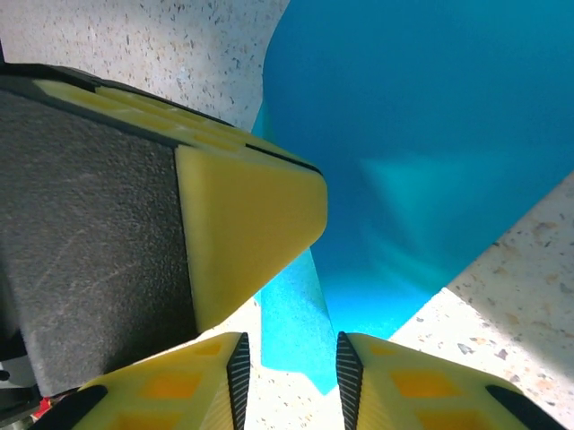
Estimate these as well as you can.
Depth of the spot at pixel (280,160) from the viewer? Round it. 8 centimeters
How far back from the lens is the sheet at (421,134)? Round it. 10 centimeters
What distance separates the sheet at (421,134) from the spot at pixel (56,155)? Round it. 9 centimeters
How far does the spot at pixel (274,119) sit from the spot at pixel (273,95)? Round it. 1 centimeter
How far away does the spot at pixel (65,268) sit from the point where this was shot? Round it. 6 centimeters
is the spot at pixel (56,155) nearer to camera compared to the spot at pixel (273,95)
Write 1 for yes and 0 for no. 1
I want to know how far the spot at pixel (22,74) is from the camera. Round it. 8 centimeters
